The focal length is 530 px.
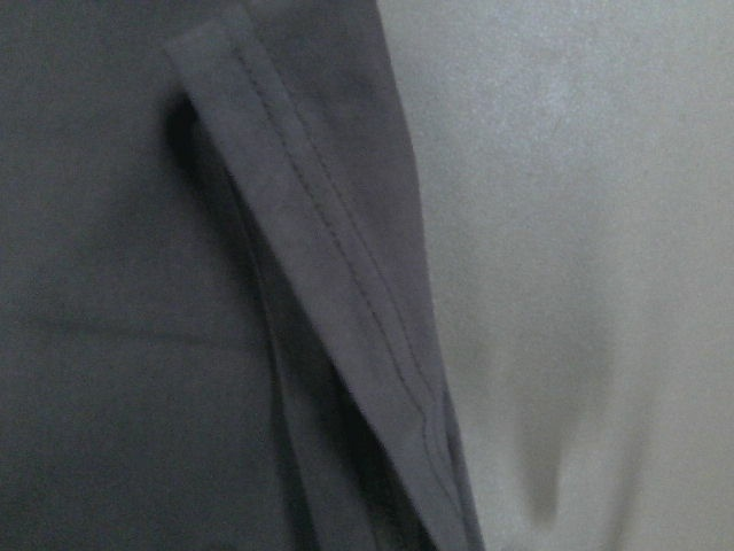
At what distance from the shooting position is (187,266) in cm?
14.9

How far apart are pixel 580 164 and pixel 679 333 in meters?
0.060

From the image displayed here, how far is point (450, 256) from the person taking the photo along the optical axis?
0.510ft

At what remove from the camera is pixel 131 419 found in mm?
149

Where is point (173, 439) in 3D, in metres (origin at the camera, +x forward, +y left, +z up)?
(0.151, 0.055, -0.047)

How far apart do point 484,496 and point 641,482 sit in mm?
50

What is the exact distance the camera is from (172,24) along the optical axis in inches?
5.69

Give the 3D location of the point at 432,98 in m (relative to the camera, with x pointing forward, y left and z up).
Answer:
(0.154, -0.019, 0.051)

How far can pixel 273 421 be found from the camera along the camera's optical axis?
0.497 feet

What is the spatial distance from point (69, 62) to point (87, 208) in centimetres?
3.9

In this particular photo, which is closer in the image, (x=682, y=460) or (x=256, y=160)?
(x=256, y=160)

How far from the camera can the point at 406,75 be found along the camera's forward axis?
153mm

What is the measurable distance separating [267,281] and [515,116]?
8.7cm

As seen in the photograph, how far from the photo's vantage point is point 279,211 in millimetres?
126

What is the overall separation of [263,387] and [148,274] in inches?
1.77

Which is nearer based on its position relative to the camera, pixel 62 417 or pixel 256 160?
pixel 256 160

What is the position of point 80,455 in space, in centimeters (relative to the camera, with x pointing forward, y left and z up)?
(14.8, 8.1, -5.1)

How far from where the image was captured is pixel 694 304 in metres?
0.163

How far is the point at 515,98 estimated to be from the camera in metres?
0.156

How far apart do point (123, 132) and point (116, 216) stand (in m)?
0.023
